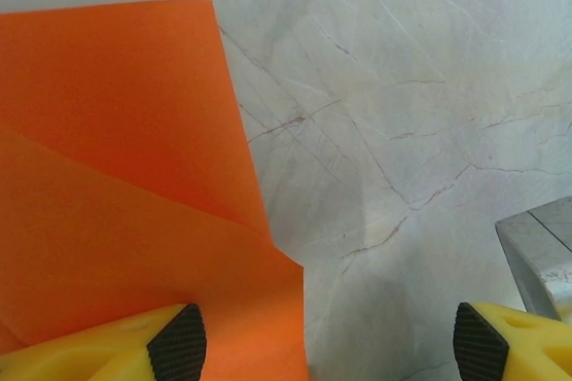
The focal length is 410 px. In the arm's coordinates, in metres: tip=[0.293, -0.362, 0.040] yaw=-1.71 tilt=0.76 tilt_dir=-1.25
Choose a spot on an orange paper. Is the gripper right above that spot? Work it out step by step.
Orange paper: at (134, 212)
Where the gripper would land: (284, 298)
Gap right in the picture ≈ -0.034 m
Gap up in the picture ≈ 0.030 m
Picture right, in the arm's axes = (cos(yaw), sin(yaw)) = (cos(-1.71), sin(-1.71)) = (-0.139, -0.990)
Picture up, in the arm's axes = (-sin(yaw), cos(yaw)) = (0.990, -0.139)
Move = gap right × picture right + gap up × picture up = -0.034 × (-0.139, -0.990) + 0.030 × (0.990, -0.139) = (0.034, 0.029) m
Goal = tip + move = (0.293, -0.362) + (0.034, 0.029) = (0.327, -0.333) m
Length of the move = √(0.034² + 0.029²) = 0.045 m
Lined up (within 0.02 m)? 0.045 ≥ 0.02, so no
